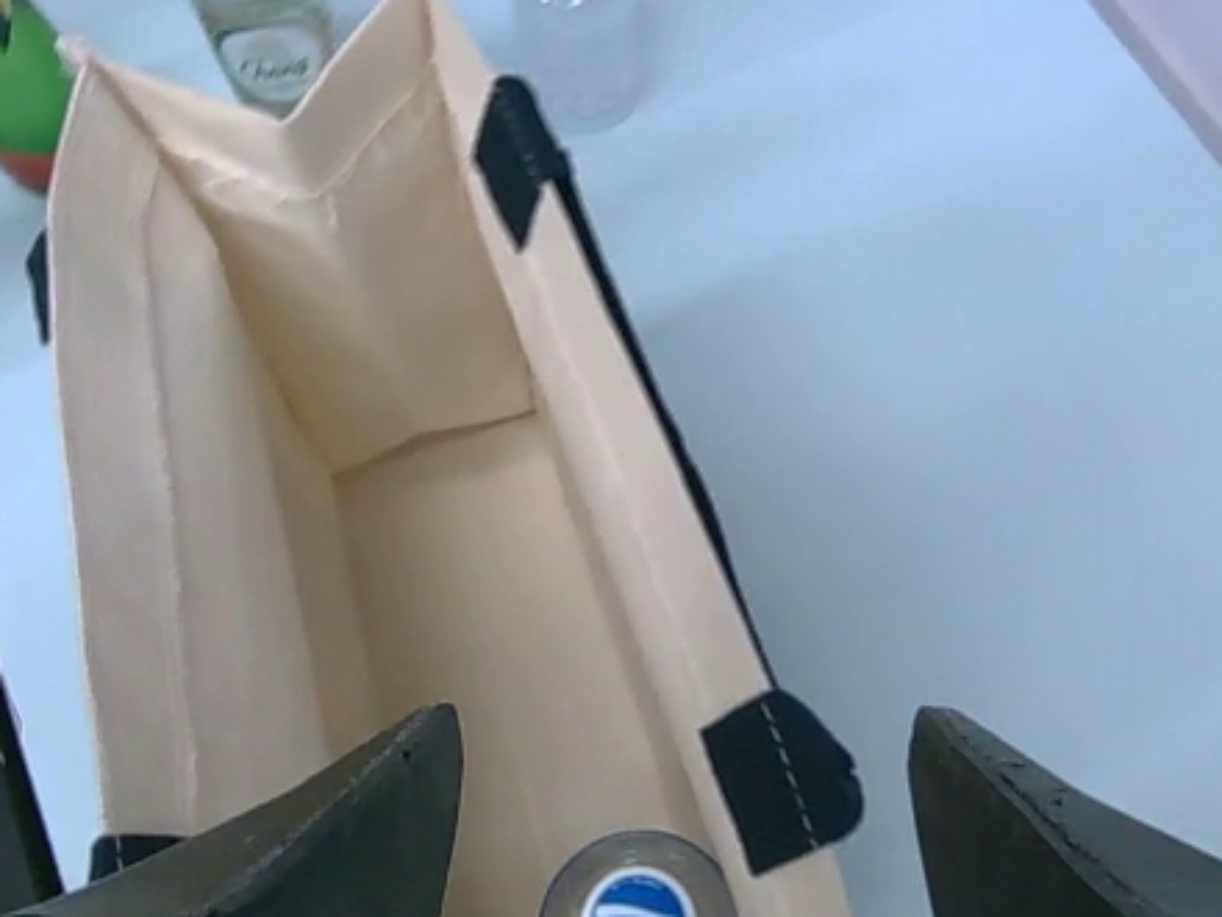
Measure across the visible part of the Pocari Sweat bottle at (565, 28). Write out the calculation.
Actual size: about 6.4 cm
Edge pixels: (519, 32), (641, 24)
Size in the image = sqrt((641 - 519)^2 + (32 - 24)^2) = 122 px
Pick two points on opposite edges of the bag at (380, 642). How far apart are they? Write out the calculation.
Actual size: about 15.2 cm
Edge pixels: (104, 774), (696, 491)
Size in the image = sqrt((696 - 104)^2 + (774 - 491)^2) = 656 px
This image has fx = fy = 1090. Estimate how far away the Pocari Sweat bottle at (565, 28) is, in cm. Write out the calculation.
Distance from the camera = focal length * actual size / size in the image = 1090 * 6.4 / 122 = 57.2 cm
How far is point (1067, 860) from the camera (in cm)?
9.1
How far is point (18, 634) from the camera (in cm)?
50.8
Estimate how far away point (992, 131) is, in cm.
62.4
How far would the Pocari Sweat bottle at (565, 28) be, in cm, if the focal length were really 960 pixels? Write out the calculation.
Distance from the camera = focal length * actual size / size in the image = 960 * 6.4 / 122 = 50.4 cm
